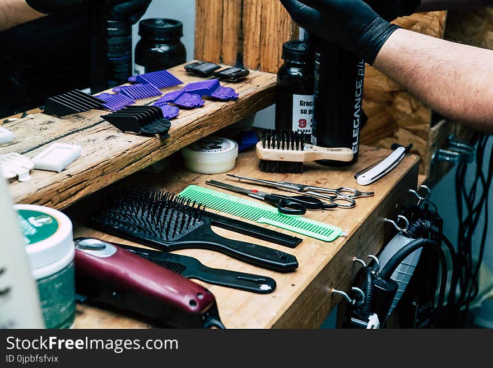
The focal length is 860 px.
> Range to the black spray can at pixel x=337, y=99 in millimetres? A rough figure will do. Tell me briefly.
It's 1037 mm away.
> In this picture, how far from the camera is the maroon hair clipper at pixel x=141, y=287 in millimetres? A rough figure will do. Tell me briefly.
Approximately 758 mm.
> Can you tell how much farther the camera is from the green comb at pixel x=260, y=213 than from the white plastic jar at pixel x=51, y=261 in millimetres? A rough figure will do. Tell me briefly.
Approximately 234 mm.
